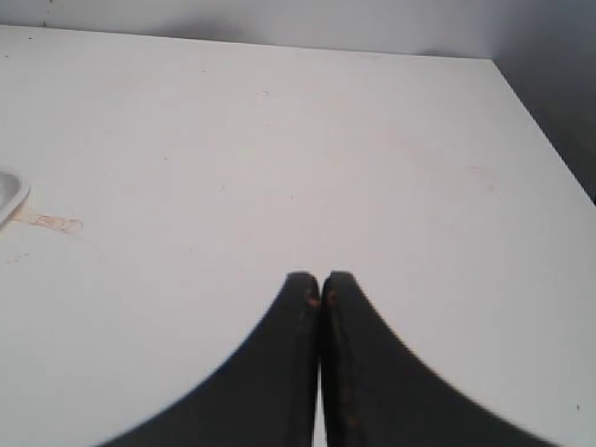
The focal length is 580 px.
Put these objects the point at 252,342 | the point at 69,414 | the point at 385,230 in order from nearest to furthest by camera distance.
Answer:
the point at 252,342 → the point at 69,414 → the point at 385,230

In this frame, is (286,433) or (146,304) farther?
(146,304)

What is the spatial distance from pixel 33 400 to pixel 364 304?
0.254m

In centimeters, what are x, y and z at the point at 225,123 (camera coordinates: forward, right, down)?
(52.8, -6.6, -9.1)

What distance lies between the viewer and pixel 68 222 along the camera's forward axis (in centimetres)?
40.5

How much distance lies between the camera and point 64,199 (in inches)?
16.66

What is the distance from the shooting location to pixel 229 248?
0.398 m

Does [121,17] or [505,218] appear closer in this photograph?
[505,218]

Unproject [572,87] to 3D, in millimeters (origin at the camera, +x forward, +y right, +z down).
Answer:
(695, 333, -165)

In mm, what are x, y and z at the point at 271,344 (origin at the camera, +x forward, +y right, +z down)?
(87, -4, 18)

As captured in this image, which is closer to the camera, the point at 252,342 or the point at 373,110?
the point at 252,342

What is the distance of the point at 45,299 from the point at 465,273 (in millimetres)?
265

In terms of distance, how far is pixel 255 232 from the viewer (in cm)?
41.3

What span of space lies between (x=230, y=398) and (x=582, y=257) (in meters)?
0.411

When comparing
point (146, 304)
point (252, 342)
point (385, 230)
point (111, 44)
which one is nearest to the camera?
point (252, 342)

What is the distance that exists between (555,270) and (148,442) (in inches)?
15.72

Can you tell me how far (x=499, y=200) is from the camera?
468mm

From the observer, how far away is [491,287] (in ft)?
1.278

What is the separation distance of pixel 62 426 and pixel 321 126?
338 mm

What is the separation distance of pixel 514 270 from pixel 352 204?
0.411 ft

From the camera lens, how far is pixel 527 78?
703 mm

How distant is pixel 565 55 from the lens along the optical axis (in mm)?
675

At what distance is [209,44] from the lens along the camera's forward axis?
0.666 meters
